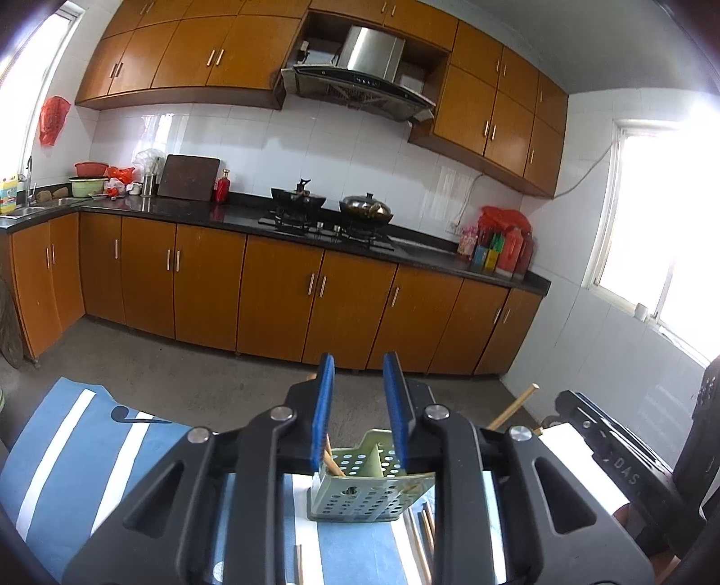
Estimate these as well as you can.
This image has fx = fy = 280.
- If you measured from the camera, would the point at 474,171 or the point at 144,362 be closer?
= point at 144,362
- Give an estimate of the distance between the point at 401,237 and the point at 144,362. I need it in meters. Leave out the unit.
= 1.83
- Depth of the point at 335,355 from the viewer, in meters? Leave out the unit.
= 1.54
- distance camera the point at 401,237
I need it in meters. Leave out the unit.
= 1.92
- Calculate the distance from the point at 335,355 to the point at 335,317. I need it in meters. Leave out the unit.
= 0.24
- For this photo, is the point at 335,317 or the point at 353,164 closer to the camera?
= point at 335,317
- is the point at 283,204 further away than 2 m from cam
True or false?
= False
